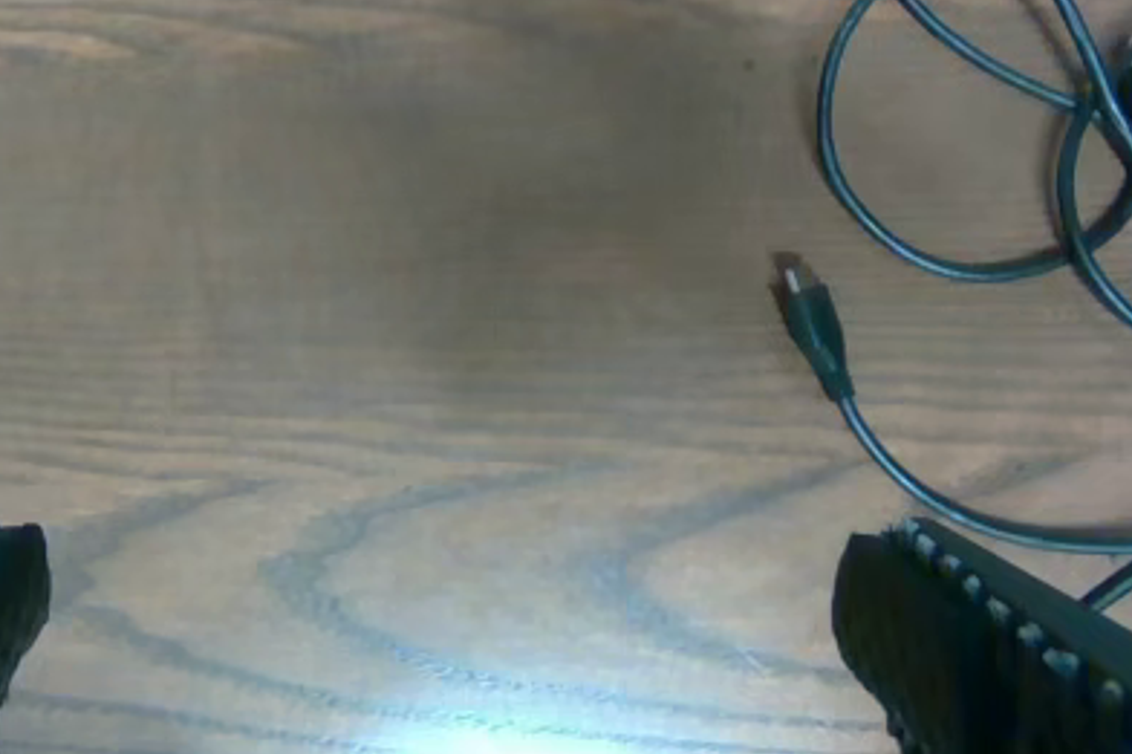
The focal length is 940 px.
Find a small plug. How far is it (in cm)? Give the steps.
Position in the image: (810, 316)
Endpoints: (791, 256), (838, 398)
Size in pixels = √((838 − 791)² + (398 − 256)²) = 150 px
Physical size ≈ 5.6 cm
Distance = focal length × physical size / size in pixels = 940 × 5.6 / 150 = 35.1 cm
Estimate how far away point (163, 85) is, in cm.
40.3
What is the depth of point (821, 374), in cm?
34.5
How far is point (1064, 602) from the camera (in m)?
0.075
